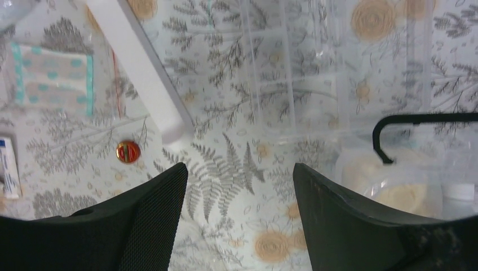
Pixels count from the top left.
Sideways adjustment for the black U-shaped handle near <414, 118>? It comes to 0.127 meters right.
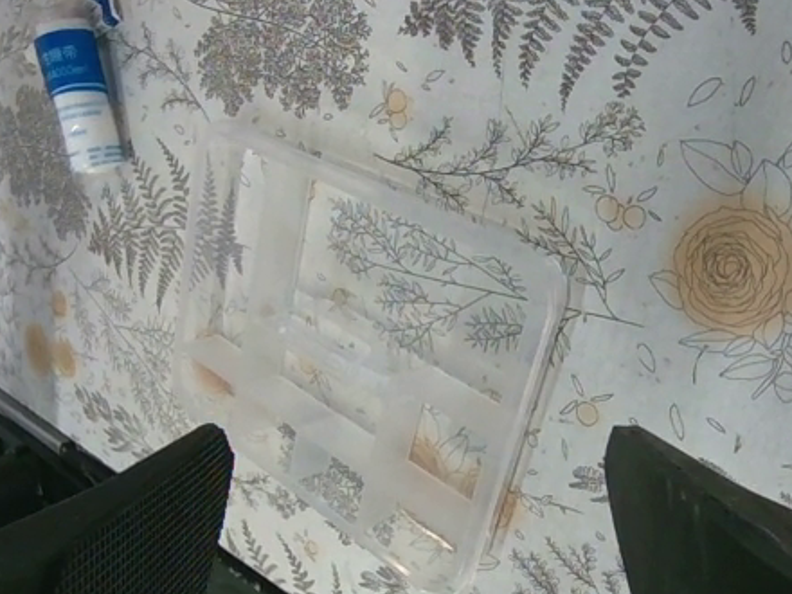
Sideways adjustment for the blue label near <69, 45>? It comes to 0.195 meters left.
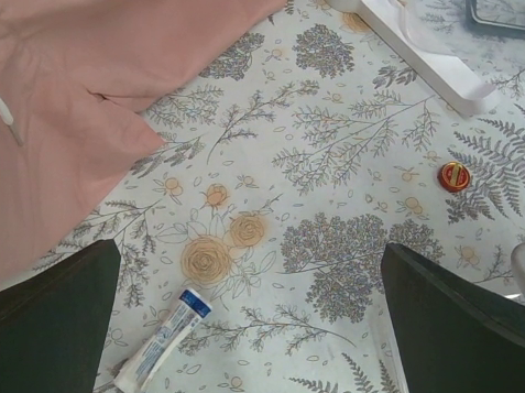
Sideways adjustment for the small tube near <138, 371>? It comes to 0.082 meters left.
